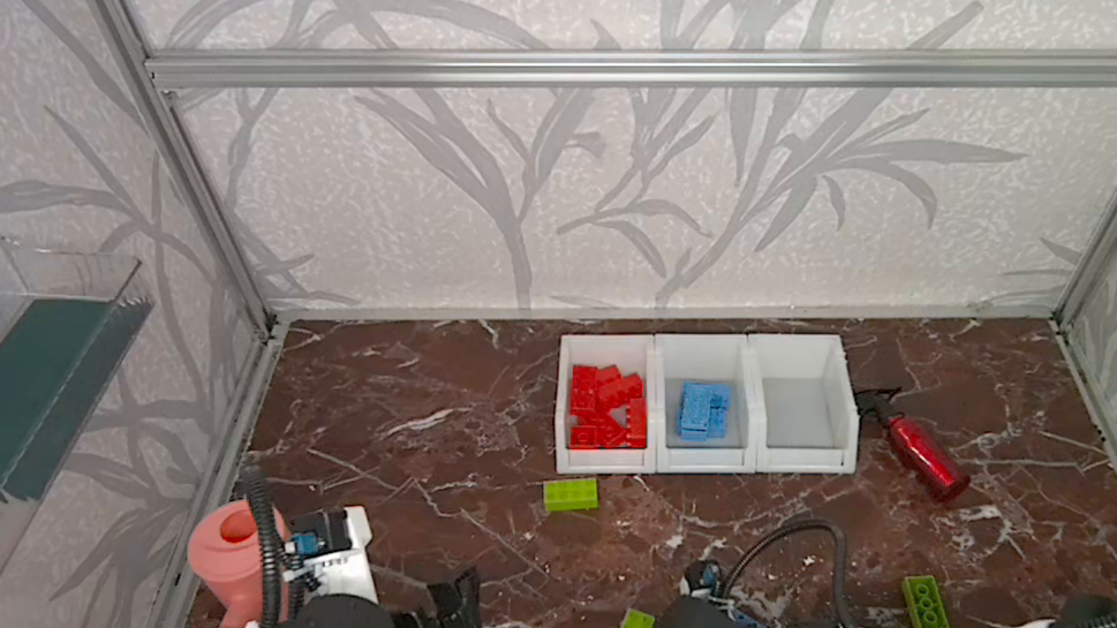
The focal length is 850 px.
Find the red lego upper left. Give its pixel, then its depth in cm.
(612, 416), 109.3 cm
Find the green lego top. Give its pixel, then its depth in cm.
(559, 497), 101.8 cm
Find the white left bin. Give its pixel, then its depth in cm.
(624, 352), 110.6 cm
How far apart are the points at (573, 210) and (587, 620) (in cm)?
53.7
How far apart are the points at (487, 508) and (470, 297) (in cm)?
36.6
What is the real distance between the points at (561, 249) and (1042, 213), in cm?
65.7
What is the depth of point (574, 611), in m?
0.943
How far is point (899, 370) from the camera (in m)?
1.169
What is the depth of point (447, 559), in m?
0.986
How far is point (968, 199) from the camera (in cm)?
113.5
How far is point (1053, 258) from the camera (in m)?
1.205
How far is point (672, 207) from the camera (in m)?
1.135
